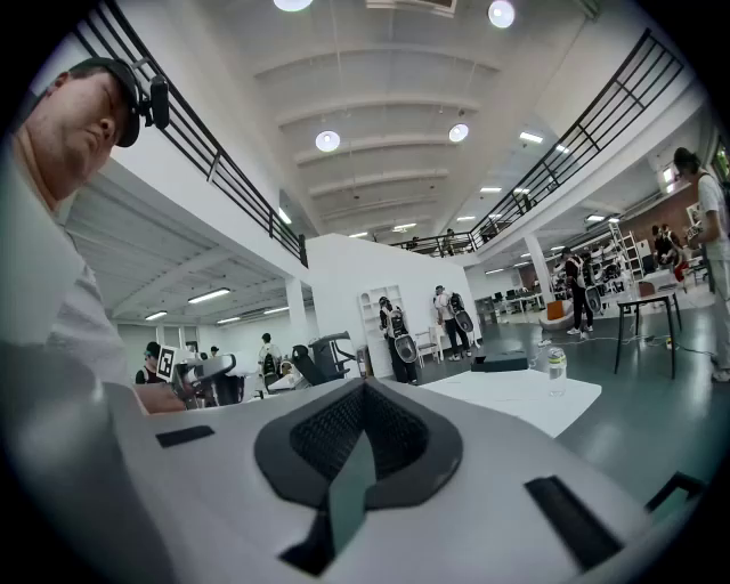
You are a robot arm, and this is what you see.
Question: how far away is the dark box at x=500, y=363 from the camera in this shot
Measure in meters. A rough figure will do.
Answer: 0.7 m

